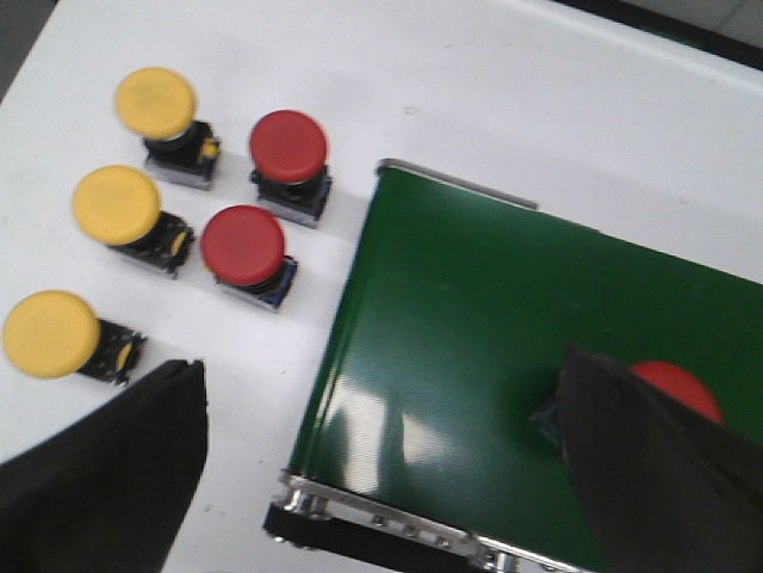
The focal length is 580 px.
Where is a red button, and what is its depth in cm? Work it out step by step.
Location: (242, 239)
Opposite edges: (200, 245), (284, 245)
Apparent size = 284 - 200 = 84 px
Physical size ≈ 3.6 cm
Depth = focal length × physical size / apparent size = 580 × 3.6 / 84 = 24.9 cm
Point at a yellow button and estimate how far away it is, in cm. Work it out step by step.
Location: (51, 331)
Opposite edges: (51, 290), (51, 377)
Apparent size = 377 - 290 = 87 px
Physical size ≈ 3.6 cm
Depth = focal length × physical size / apparent size = 580 × 3.6 / 87 = 24.0 cm
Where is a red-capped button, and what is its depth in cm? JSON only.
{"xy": [665, 376], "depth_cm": 21.7}
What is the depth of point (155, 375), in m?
0.099
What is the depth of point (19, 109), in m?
0.348
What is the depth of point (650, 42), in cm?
40.4
